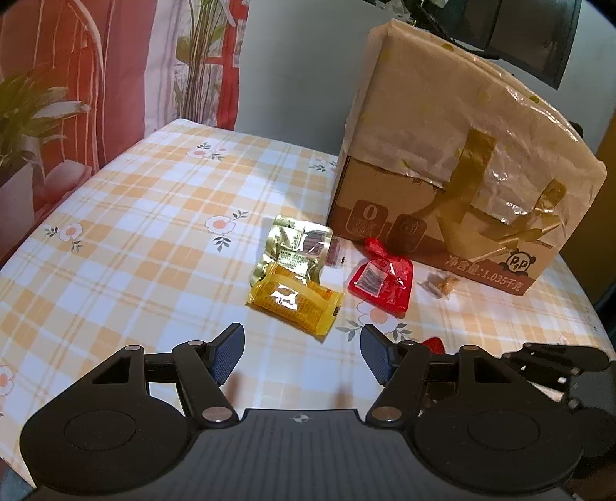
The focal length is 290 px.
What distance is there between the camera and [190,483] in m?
0.038

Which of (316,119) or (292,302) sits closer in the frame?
(292,302)

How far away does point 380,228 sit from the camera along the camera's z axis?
0.285 meters

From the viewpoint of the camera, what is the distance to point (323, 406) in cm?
17.3

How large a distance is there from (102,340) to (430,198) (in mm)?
304

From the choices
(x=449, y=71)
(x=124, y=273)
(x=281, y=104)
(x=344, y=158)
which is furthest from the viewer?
(x=281, y=104)

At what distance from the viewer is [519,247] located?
0.853 ft

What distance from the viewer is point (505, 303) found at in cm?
29.0

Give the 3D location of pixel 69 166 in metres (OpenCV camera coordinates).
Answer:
(-0.324, -0.132, 0.289)

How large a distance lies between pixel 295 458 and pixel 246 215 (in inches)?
10.74

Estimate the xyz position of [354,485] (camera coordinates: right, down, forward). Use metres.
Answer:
(0.010, 0.041, 0.040)

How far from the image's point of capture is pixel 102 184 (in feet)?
0.953

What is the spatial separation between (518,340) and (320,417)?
1.019 ft

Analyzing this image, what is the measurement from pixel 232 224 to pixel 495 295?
12.60 inches

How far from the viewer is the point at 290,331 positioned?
0.693ft

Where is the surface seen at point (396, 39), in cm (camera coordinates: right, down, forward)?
(7.4, -17.2, 16.6)

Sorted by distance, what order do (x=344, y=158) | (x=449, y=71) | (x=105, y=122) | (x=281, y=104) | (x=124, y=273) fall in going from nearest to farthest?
1. (x=449, y=71)
2. (x=124, y=273)
3. (x=344, y=158)
4. (x=105, y=122)
5. (x=281, y=104)

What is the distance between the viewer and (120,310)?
187mm

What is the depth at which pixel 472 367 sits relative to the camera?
0.075m

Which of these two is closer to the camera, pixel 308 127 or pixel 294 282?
pixel 294 282

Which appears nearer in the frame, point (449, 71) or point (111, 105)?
point (449, 71)

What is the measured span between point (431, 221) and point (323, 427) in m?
0.256

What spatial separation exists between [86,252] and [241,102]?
102.4cm
